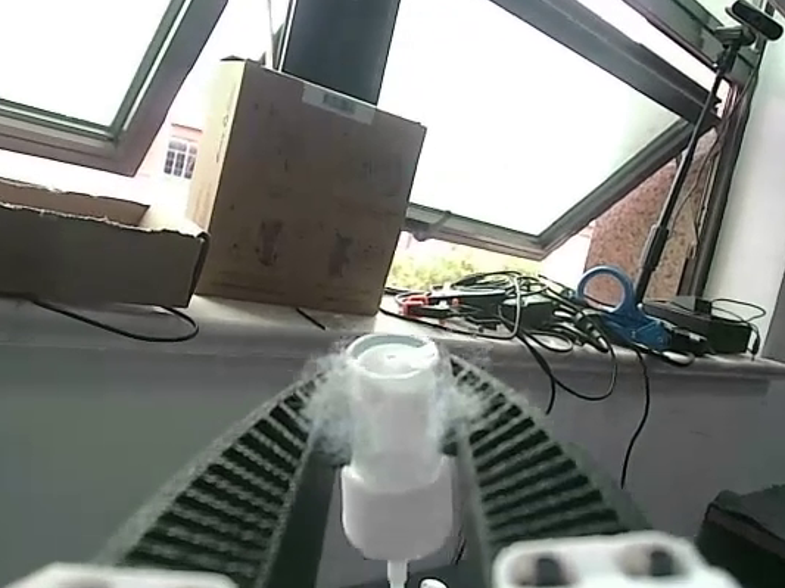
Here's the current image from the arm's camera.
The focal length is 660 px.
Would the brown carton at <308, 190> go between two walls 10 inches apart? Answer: Yes.
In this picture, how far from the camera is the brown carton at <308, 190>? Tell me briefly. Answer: The brown carton at <308, 190> sits about 22.8 inches away.
